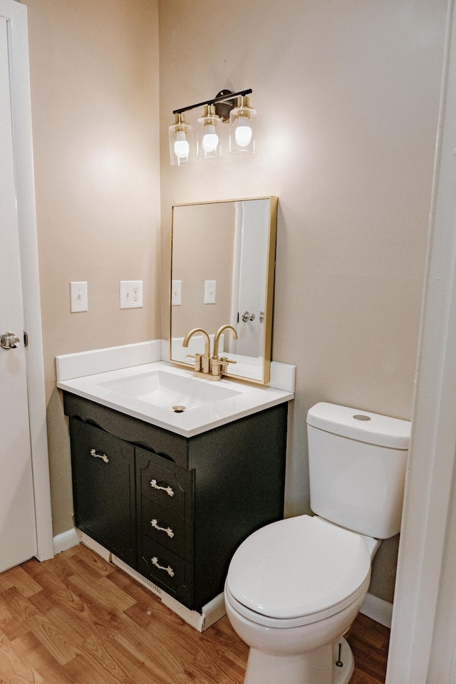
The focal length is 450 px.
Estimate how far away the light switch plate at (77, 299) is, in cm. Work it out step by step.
Opposite edges: (78, 281), (79, 313)
True span ~ 13.2 cm
Apparent span = sqrt((79 - 78)**2 + (313 - 281)**2) = 32 px
Depth = focal length * true span / apparent span = 450 * 13.2 / 32 = 185.6 cm
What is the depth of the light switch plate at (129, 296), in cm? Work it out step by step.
Opposite edges: (131, 280), (131, 309)
True span ~ 13.2 cm
Apparent span = 309 - 280 = 29 px
Depth = focal length * true span / apparent span = 450 * 13.2 / 29 = 204.8 cm
